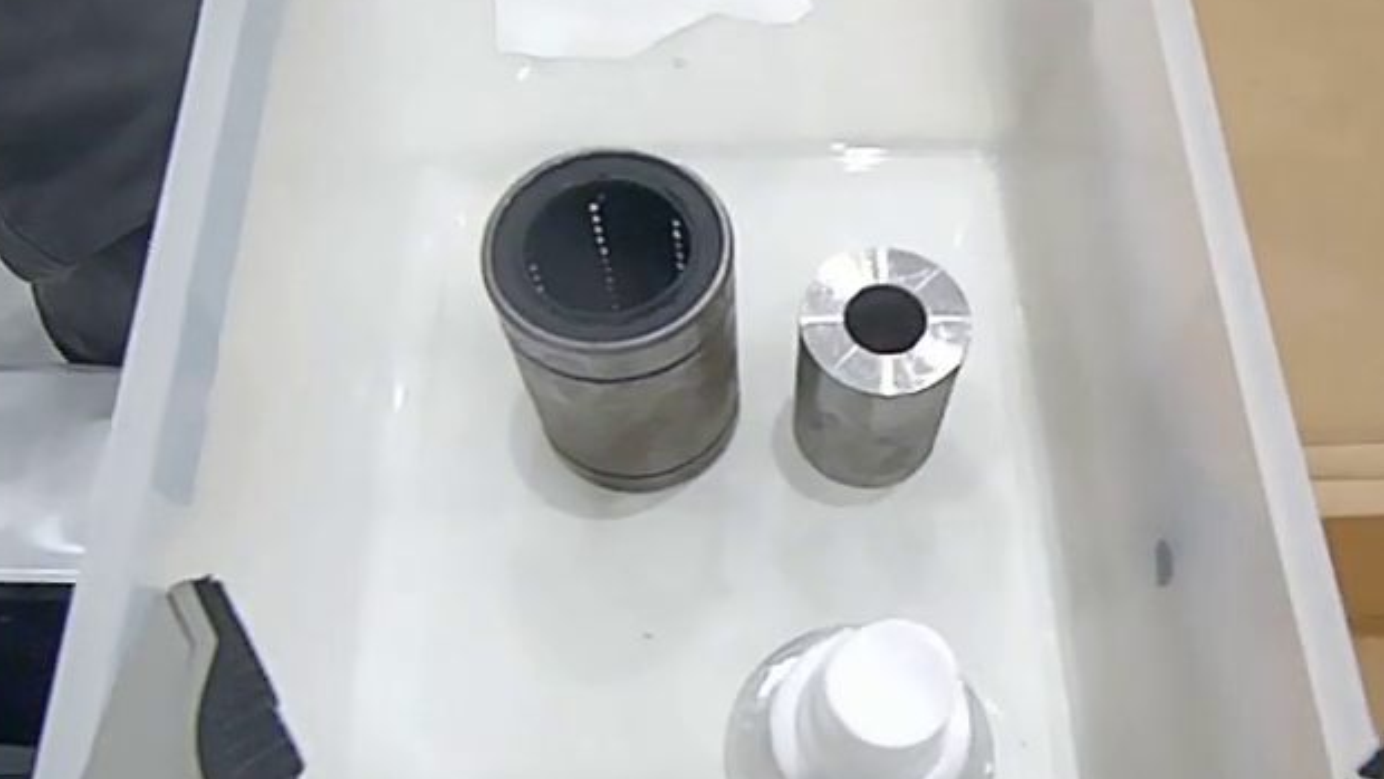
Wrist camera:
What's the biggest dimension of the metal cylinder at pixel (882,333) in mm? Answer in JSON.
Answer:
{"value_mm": 59}
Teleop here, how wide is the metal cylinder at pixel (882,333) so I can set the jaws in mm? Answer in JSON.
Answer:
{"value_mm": 35}
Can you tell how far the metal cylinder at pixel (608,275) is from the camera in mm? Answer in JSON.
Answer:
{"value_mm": 256}
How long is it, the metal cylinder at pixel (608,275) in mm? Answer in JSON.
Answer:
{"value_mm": 79}
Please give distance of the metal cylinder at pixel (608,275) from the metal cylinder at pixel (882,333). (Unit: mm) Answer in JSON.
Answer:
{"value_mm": 68}
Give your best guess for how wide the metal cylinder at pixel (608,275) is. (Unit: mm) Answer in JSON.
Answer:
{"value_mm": 46}
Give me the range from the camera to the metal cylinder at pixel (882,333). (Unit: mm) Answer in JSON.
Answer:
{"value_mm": 247}
